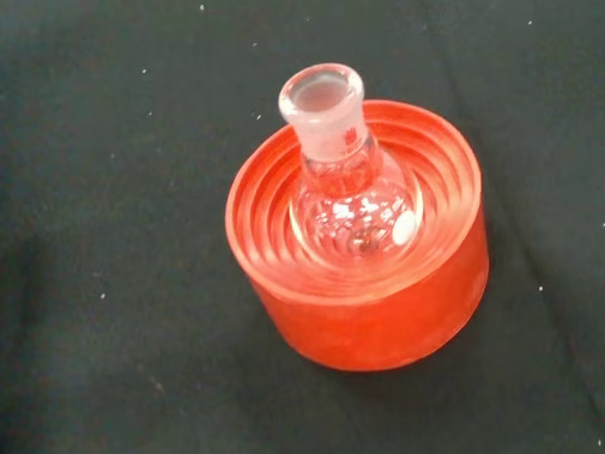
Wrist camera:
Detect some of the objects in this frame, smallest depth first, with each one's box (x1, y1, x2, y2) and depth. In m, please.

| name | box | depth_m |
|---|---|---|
| red round flask stand | [225, 101, 489, 371] | 0.249 |
| clear glass flask | [279, 63, 423, 267] | 0.253 |

